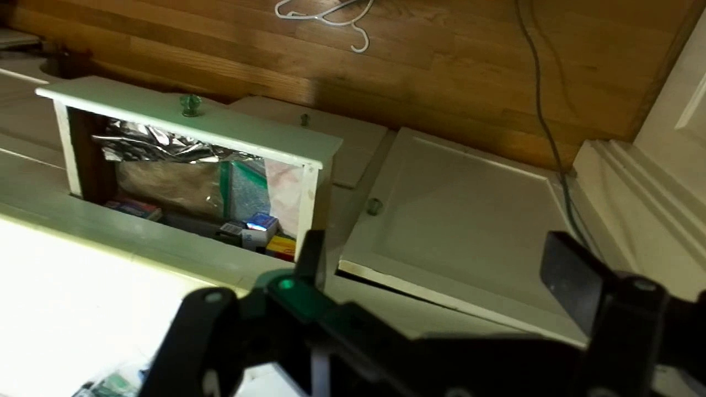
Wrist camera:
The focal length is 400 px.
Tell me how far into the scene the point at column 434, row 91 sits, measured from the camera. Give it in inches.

46.8 in

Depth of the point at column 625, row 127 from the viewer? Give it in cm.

110.9 cm

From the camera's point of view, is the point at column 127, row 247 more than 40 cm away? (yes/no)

yes

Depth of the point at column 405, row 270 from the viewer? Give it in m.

0.624 m

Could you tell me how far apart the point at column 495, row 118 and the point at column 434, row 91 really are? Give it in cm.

19.2 cm

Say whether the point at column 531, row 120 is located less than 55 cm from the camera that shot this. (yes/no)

no

